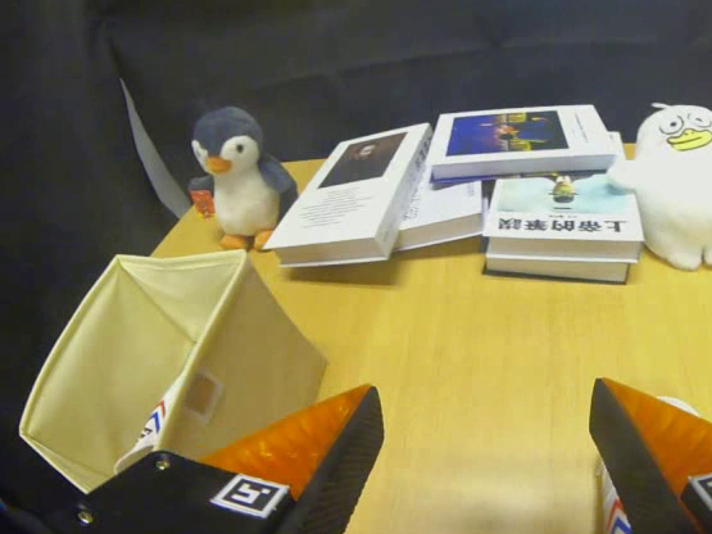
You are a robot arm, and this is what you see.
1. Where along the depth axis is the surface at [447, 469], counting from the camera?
About 12.4 in
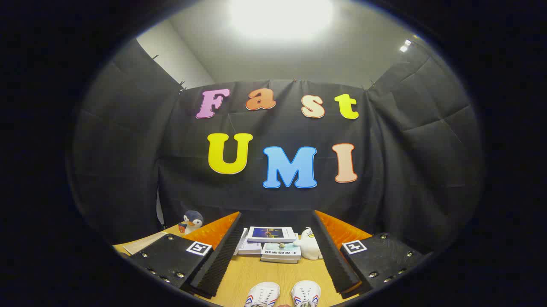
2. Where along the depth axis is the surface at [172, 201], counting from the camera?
About 33.6 in
